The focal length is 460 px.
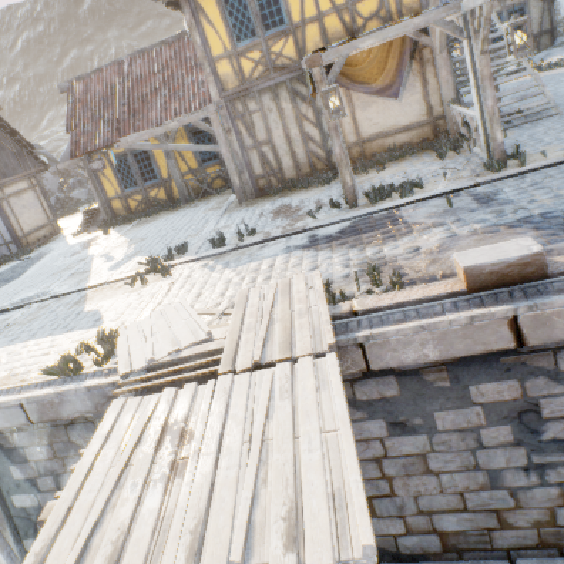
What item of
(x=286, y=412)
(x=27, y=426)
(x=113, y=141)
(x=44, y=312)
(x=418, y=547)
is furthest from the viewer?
(x=113, y=141)

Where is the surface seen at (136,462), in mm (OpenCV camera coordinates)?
(-1233, 1496, 3766)

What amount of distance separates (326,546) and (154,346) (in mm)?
3736

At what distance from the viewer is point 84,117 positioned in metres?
16.3

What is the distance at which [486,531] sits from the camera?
566cm

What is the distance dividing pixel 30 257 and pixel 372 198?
13523 millimetres

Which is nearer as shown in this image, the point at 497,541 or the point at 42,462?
the point at 497,541

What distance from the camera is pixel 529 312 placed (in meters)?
4.69

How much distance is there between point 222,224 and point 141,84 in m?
8.25

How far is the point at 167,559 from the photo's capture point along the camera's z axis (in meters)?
2.86

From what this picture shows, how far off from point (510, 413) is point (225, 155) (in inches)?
392

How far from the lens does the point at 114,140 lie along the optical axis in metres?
15.5

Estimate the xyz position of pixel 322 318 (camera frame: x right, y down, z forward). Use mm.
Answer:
(411, 384, 5145)

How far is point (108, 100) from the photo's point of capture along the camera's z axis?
1633 cm

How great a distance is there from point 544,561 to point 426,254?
363 cm

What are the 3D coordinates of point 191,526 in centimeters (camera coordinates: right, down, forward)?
(-61, 160, 305)

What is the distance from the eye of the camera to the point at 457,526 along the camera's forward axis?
18.7ft

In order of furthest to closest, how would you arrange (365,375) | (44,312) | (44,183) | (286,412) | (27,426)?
(44,183) → (44,312) → (27,426) → (365,375) → (286,412)

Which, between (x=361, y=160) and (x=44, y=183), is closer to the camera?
(x=361, y=160)

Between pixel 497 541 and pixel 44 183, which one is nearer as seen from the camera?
pixel 497 541

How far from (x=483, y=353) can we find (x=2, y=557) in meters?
7.21

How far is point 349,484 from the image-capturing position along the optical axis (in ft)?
10.2

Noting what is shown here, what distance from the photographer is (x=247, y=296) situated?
20.5ft
